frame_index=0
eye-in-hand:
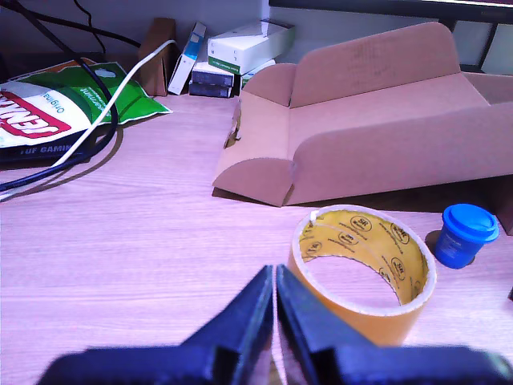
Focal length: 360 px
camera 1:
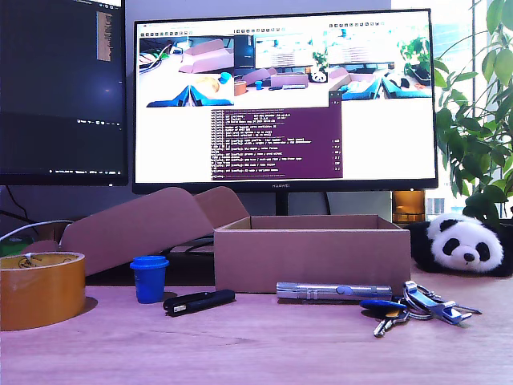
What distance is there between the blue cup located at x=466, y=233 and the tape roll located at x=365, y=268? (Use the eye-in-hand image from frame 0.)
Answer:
about 7.2 cm
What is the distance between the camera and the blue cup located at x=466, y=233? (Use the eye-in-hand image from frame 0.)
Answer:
about 25.0 cm
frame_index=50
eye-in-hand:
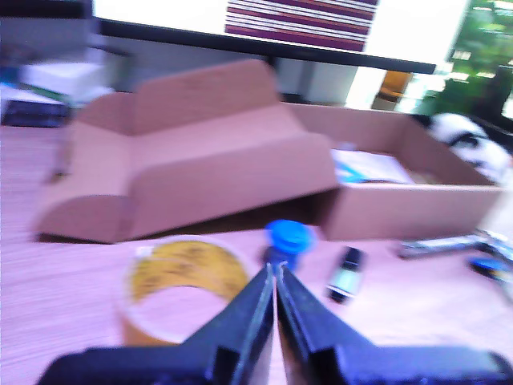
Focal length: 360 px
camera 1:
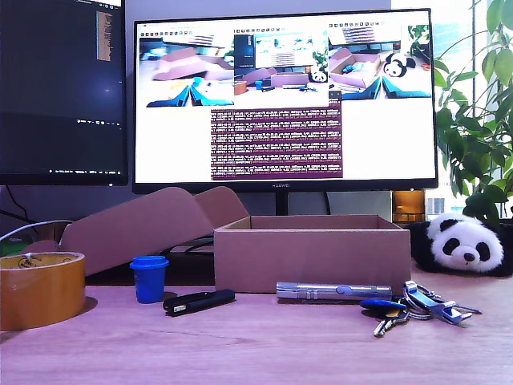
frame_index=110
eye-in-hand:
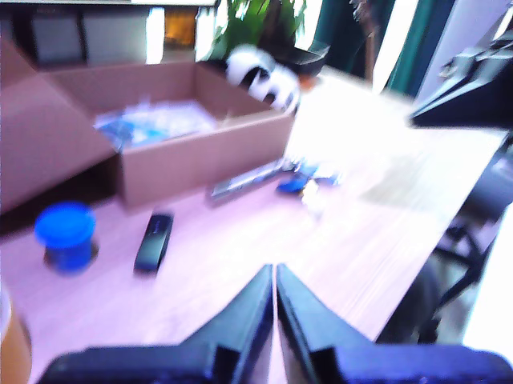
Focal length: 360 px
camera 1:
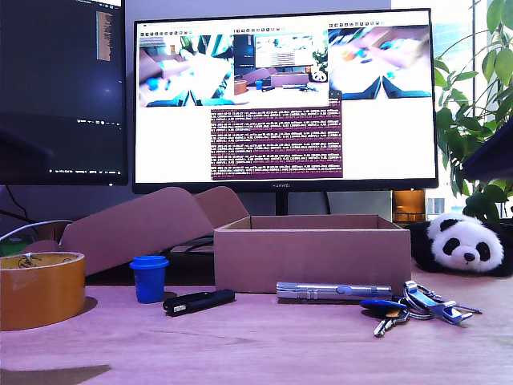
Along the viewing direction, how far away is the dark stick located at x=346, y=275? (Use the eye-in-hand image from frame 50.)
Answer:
about 31.4 cm
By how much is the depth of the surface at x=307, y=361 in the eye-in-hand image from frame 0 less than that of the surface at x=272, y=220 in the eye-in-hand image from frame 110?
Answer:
27.1 cm
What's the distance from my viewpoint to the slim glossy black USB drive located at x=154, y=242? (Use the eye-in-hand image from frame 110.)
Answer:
about 28.3 cm
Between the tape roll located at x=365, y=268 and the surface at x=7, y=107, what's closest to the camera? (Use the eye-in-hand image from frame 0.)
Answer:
the tape roll located at x=365, y=268
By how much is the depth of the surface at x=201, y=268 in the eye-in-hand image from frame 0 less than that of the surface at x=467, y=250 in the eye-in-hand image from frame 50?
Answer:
14.5 cm
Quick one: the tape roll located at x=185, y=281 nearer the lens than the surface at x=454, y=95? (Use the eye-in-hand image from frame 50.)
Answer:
yes
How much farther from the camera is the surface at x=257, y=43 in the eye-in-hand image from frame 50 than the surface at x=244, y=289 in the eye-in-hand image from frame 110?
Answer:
38.7 cm
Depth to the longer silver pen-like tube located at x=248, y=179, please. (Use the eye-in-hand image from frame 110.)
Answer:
about 37.5 cm
